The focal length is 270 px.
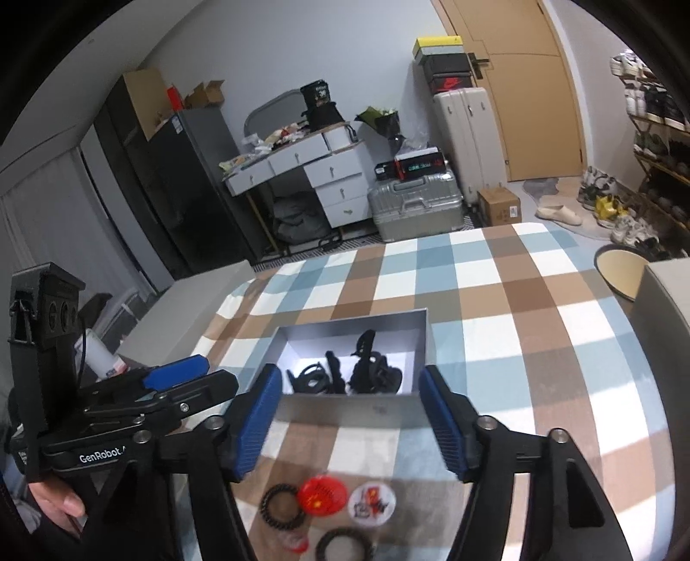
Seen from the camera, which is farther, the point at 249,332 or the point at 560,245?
the point at 249,332

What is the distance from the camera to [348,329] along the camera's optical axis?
0.955 ft

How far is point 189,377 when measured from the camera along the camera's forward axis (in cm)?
17.9

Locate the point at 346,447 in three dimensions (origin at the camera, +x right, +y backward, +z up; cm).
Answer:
(-0.6, -23.2, -14.4)

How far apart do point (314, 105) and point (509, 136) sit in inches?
53.81

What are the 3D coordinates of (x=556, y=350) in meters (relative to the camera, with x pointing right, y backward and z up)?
(0.215, -0.216, -0.053)

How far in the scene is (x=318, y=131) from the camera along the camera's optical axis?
1.317m

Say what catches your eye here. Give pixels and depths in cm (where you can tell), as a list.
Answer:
- grey open box [345, 408]: 21.9 cm
- round tan plate [621, 276]
- white round badge [372, 506]: 17.0 cm
- red round badge [324, 494]: 17.9 cm

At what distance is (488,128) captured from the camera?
105.3 centimetres

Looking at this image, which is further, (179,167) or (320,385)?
(179,167)

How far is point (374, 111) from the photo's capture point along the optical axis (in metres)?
1.322

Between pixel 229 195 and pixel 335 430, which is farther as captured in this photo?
pixel 229 195

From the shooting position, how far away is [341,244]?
1.693 meters

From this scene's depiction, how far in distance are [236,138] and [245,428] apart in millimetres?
2399

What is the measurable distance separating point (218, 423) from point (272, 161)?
1.711 m

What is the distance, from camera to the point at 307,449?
241mm

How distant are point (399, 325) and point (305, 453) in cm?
16.7

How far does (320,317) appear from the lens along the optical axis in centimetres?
41.4
